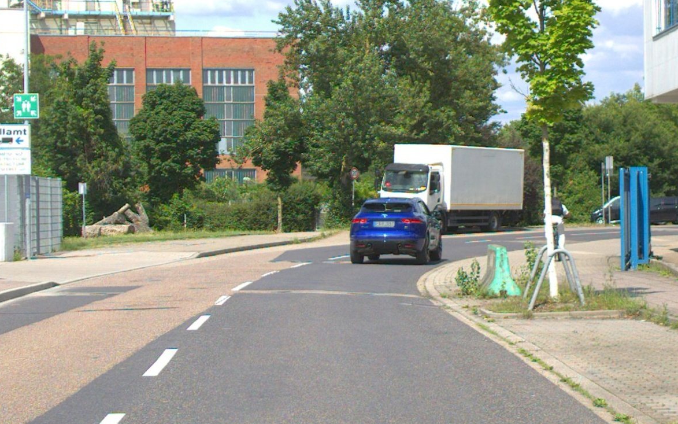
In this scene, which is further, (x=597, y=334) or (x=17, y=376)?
(x=597, y=334)

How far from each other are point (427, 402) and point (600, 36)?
1216cm

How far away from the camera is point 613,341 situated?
830 inches

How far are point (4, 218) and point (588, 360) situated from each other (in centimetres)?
3736

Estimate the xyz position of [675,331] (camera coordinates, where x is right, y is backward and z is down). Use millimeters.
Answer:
(3888, -22925, 1371)

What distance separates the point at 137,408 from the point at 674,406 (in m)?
3.91

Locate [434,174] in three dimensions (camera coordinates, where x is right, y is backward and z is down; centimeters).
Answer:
(376, -7786, -145)

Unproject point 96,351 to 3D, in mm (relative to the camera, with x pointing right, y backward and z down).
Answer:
(-2371, -19378, 1358)

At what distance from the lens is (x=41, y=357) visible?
61.5ft

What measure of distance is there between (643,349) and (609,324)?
455 centimetres

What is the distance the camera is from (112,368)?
17.2 meters

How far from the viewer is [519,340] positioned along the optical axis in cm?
2162

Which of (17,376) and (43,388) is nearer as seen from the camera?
(43,388)

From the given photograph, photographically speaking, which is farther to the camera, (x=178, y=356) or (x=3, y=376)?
(x=178, y=356)

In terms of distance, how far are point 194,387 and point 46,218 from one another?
3451cm

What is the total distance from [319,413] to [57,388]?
2.78 m

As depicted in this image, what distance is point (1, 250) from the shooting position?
48326mm

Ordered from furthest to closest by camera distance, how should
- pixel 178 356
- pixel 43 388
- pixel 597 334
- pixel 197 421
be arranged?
1. pixel 597 334
2. pixel 178 356
3. pixel 43 388
4. pixel 197 421

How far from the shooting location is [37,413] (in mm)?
13774

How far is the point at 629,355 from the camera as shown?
63.8 ft

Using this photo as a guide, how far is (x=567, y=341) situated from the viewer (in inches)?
846

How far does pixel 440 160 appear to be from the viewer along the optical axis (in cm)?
7805

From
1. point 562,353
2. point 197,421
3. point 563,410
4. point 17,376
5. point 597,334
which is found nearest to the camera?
point 197,421
